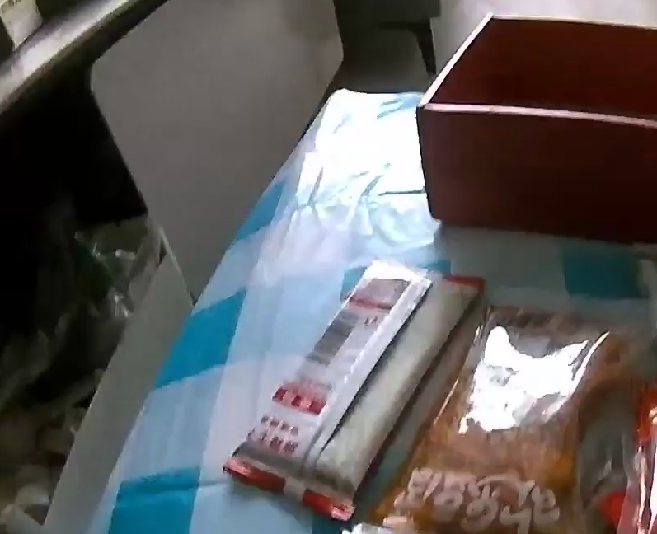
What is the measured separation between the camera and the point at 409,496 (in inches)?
8.18

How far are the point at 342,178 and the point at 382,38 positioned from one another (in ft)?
3.21

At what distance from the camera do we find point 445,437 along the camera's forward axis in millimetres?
220

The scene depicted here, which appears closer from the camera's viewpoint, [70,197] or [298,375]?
[298,375]

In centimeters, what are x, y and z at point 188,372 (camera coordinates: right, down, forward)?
(-7.4, 5.2, 31.4)

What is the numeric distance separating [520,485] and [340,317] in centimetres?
12.5

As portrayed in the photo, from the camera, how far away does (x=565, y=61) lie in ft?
1.35

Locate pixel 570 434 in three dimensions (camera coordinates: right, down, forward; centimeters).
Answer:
(8.3, 5.7, 19.5)

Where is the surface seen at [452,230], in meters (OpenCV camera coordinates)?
(0.067, -0.021, 0.332)

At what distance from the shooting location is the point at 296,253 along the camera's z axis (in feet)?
1.15

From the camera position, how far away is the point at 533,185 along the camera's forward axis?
11.71 inches

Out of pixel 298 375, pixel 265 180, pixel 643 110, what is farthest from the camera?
pixel 265 180

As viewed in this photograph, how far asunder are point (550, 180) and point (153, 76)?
340 mm

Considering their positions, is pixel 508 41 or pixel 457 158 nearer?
pixel 457 158

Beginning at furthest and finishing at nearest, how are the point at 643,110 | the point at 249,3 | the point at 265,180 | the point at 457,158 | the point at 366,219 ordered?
the point at 265,180 → the point at 249,3 → the point at 643,110 → the point at 366,219 → the point at 457,158

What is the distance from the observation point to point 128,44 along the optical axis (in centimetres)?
44.5

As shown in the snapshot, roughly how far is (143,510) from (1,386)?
0.711 ft

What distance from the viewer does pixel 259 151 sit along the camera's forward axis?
27.02 inches

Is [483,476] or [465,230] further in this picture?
[465,230]

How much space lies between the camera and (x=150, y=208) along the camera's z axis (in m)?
0.48

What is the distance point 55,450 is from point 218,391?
0.22 m

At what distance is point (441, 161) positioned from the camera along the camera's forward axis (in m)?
0.31

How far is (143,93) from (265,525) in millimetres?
367
